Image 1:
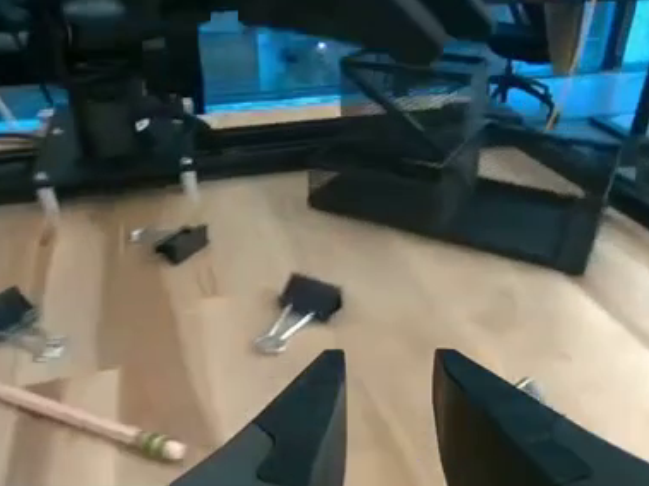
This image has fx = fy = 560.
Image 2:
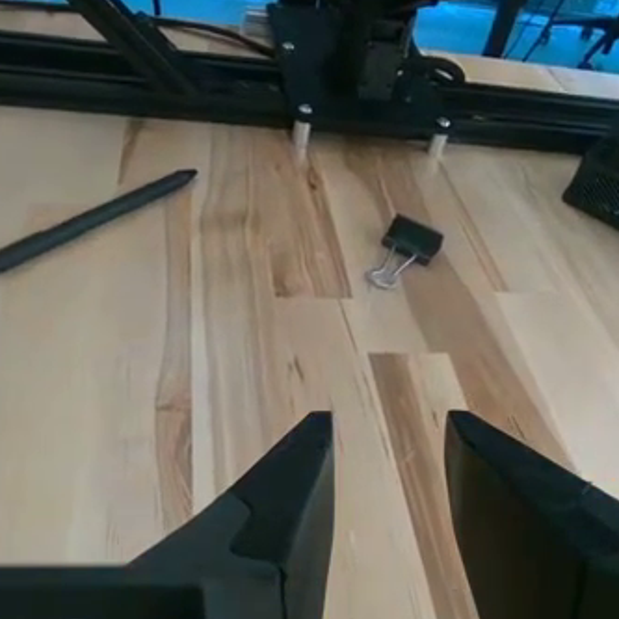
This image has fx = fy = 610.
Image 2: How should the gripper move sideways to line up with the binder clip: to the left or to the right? Right
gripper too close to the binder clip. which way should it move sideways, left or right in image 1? Right
